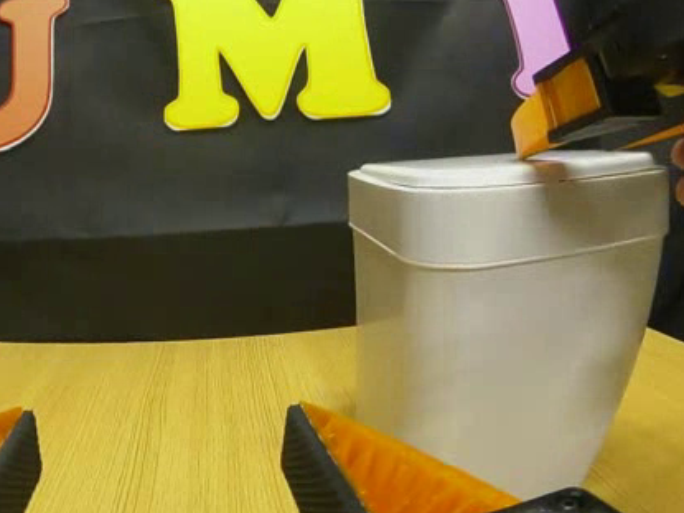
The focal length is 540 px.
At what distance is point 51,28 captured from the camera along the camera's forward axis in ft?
2.001

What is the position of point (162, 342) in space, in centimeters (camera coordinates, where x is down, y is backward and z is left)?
(13.8, -68.3, 23.9)

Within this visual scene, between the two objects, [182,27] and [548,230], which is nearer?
[548,230]

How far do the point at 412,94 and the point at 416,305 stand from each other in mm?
530

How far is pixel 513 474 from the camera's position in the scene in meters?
0.333

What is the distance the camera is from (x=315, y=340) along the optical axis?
71.5 cm

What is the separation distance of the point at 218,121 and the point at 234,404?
0.420 meters

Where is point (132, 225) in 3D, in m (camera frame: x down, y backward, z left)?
(-0.045, -0.659, 0.277)

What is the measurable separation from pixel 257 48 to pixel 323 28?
0.103m

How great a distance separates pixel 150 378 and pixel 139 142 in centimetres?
35.7

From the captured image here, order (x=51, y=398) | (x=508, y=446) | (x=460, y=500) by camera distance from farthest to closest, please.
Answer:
(x=51, y=398)
(x=508, y=446)
(x=460, y=500)

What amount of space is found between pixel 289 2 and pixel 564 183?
1.904 feet

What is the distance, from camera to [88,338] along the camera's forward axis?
2.231 feet

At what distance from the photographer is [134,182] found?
65.8cm

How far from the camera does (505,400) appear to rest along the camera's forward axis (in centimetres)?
30.7

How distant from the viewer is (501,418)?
312mm

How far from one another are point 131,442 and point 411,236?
1.137 ft

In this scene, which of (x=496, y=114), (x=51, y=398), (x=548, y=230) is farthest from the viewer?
(x=496, y=114)

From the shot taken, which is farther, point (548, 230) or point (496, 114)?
point (496, 114)

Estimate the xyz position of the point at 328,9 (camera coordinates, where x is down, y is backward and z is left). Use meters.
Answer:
(-0.400, -0.690, -0.002)

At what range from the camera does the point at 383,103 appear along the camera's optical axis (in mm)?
723

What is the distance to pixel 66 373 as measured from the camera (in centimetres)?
56.0

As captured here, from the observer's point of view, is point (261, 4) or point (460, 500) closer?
point (460, 500)
